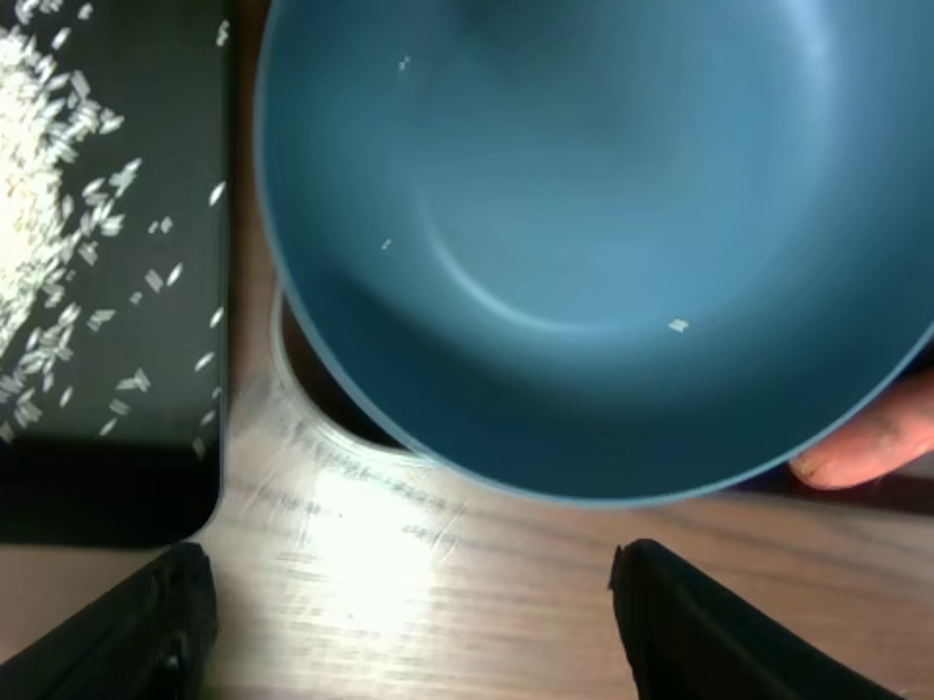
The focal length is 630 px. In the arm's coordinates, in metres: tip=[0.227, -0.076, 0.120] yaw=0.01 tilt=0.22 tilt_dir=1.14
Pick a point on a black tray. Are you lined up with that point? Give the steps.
Black tray: pixel (74, 487)
Going straight down, the gripper lands at: (378, 401)
Gap right in the image ≈ -0.103 m
Gap up in the image ≈ -0.046 m
Image right, in the arm's axes = (cos(yaw), sin(yaw)) = (cos(0.01), sin(0.01)) = (1.000, 0.010)
Image up, in the arm's axes = (-sin(yaw), cos(yaw)) = (-0.010, 1.000)
Move = gap right × image right + gap up × image up = -0.103 × (1.000, 0.010) + (-0.046) × (-0.010, 1.000) = (-0.103, -0.047) m
New position = tip + move = (0.227, -0.076) + (-0.103, -0.047) = (0.124, -0.123) m
Distance to move = √((-0.103)² + (-0.047)²) = 0.113 m
Lined up (within 0.02 m)? 0.113 ≥ 0.02, so no
